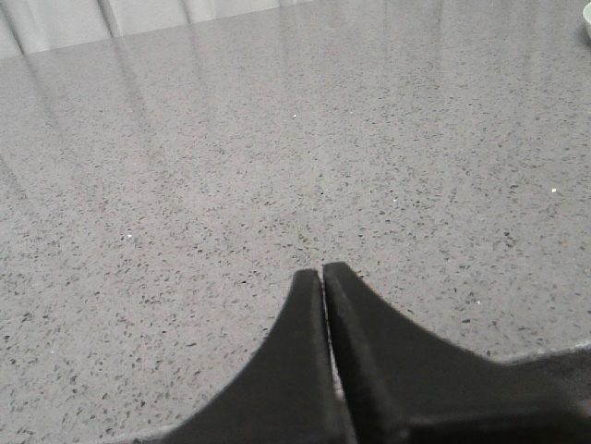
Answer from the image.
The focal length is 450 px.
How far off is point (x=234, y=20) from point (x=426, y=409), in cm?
About 65.4 centimetres.
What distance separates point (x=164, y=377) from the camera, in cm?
About 17.9 centimetres.
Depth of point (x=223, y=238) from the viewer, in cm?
About 24.5 centimetres.
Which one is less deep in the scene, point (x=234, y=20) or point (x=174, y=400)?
Point (x=174, y=400).
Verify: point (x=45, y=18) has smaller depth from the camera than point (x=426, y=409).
No.
